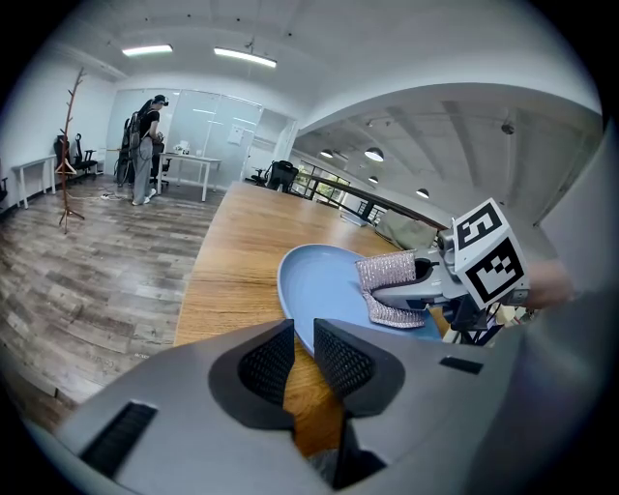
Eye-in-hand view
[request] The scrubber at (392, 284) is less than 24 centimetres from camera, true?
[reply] Yes.
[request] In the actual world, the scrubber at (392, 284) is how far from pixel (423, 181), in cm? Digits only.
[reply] 681.7
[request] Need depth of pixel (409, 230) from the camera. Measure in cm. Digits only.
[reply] 68.1
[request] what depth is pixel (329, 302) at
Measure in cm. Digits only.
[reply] 18.6
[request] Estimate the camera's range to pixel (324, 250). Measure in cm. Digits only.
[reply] 27.2
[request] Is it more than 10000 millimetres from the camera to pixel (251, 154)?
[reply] No.
